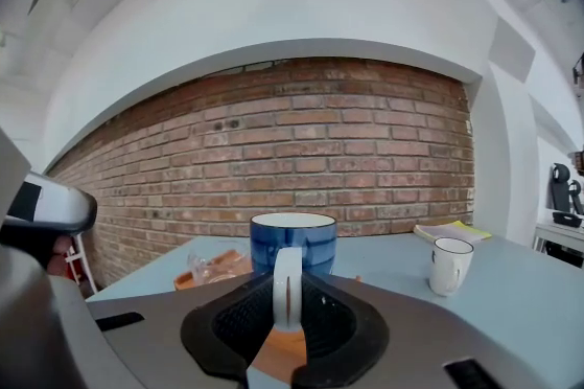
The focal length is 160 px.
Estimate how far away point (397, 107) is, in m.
0.479
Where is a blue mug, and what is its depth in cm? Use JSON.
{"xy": [293, 238], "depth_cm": 11.1}
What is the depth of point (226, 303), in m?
0.064
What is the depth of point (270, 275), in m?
0.095
